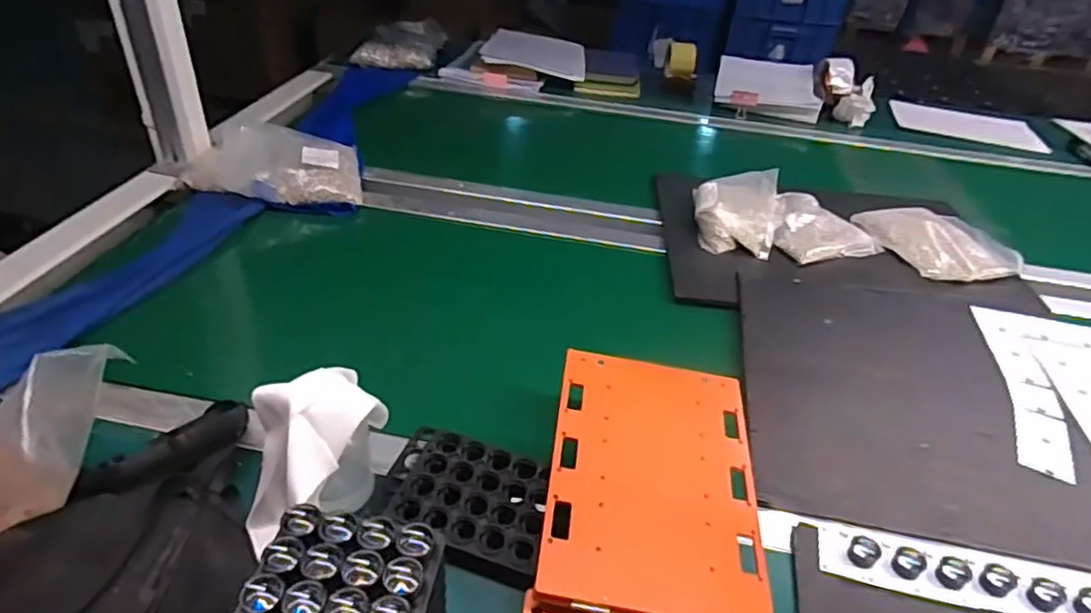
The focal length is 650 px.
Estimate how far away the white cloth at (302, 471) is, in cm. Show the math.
Edge pixels: (258, 386), (258, 558)
True size ≈ 13.0 cm
Apparent size = 558 - 386 = 172 px
Distance = focal length × true size / apparent size = 650 × 13.0 / 172 = 49.1 cm
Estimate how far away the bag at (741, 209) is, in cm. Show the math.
Edge pixels: (762, 170), (762, 260)
True size ≈ 12.9 cm
Apparent size = 260 - 170 = 90 px
Distance = focal length × true size / apparent size = 650 × 12.9 / 90 = 93.2 cm
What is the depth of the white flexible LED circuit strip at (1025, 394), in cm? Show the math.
Edge pixels: (1029, 315), (1029, 469)
True size ≈ 16.8 cm
Apparent size = 469 - 315 = 154 px
Distance = focal length × true size / apparent size = 650 × 16.8 / 154 = 70.9 cm
